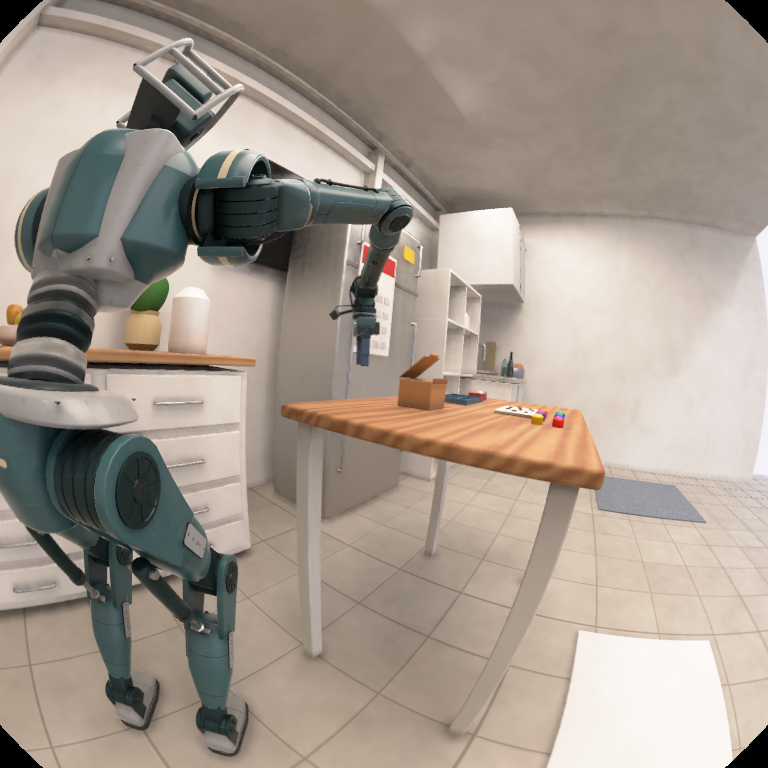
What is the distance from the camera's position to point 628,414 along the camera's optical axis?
2.75 meters

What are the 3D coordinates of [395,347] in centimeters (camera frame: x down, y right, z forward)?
(-23.8, 7.5, 201.2)

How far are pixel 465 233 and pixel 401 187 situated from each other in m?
0.89

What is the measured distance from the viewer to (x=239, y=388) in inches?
43.47

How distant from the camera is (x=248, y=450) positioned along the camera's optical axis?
1.88 metres

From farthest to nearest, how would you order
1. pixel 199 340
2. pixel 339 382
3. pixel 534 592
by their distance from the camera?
1. pixel 339 382
2. pixel 199 340
3. pixel 534 592

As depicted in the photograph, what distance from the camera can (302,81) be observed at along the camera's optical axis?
1.42 metres

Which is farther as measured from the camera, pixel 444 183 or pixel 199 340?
pixel 444 183

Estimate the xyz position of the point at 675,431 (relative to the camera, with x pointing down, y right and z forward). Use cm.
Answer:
(54.1, 332.1, 238.6)

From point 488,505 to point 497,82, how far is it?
10.138 ft

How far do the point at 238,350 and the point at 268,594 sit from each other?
4.506ft

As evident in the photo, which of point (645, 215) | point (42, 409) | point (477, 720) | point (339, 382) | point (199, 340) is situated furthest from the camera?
point (645, 215)

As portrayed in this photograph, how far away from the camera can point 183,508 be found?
0.34 metres

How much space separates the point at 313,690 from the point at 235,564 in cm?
48.1

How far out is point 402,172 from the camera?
2.87 metres

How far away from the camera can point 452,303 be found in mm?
2707

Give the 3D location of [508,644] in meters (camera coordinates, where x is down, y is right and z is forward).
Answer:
(0.454, 0.217, 0.374)

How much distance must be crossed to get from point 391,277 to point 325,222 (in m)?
1.45

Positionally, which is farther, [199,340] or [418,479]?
[418,479]

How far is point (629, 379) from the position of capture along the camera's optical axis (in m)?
2.74

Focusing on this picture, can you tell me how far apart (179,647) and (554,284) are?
4298 millimetres

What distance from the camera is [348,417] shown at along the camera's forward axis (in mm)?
551
